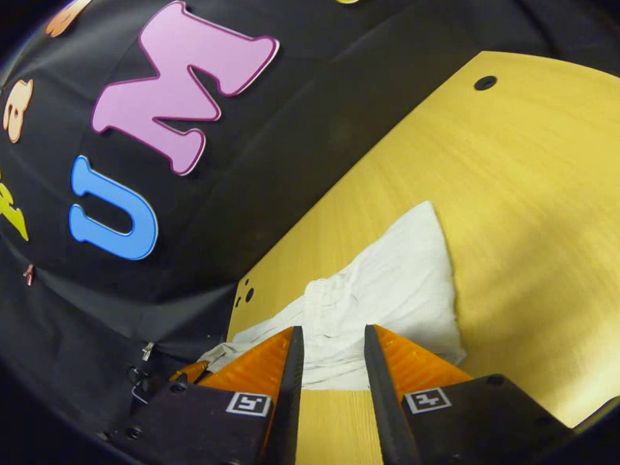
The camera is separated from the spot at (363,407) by 0.214 meters.
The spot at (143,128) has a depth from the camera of 0.404 meters.
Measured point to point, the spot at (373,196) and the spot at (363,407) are 0.378 meters apart.
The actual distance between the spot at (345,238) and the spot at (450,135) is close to 0.272 meters.
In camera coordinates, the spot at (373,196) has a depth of 0.440 meters.
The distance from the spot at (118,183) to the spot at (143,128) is 0.181 meters.
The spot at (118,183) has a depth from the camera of 0.480 meters.
